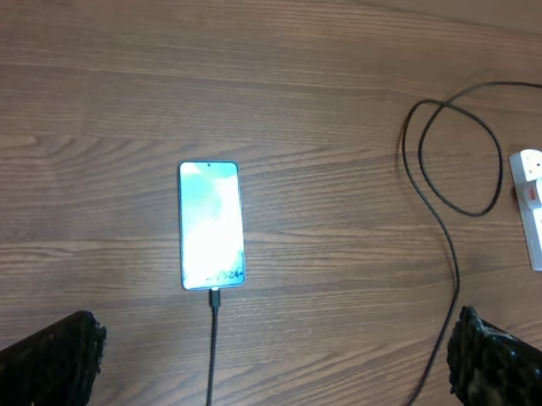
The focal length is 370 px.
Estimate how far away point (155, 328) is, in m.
0.425
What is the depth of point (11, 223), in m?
0.400
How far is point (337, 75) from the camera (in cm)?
57.2
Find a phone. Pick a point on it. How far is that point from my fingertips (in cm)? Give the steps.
Where the fingertips would meet: pixel (277, 332), depth ≈ 9.5 cm
Phone: pixel (210, 206), depth ≈ 46.3 cm
Forward = object depth - fingertip depth = 46.3 - 9.5 = 36.8 cm
Right of the fingertips ≈ -8.8 cm
Down from the fingertips ≈ -2.8 cm
Total distance = √(forward² + right² + down²) = √(36.8² + (-8.8)² + (-2.8)²) = 37.9 cm
